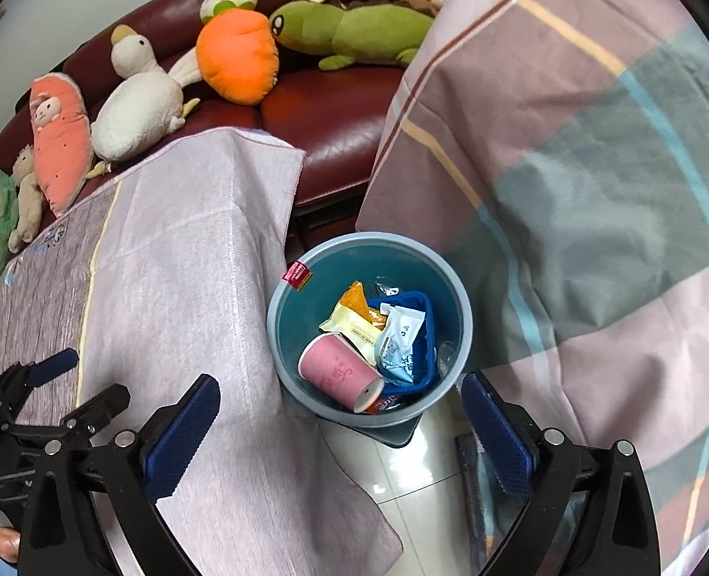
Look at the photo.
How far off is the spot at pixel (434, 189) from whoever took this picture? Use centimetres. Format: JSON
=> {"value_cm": 32.0}
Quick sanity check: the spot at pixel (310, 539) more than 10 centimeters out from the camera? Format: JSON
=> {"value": true}
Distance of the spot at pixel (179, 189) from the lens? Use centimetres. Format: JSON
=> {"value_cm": 37.4}
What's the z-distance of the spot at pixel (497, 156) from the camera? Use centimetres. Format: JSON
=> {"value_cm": 21.5}
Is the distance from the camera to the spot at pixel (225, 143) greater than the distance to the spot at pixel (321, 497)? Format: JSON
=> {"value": true}
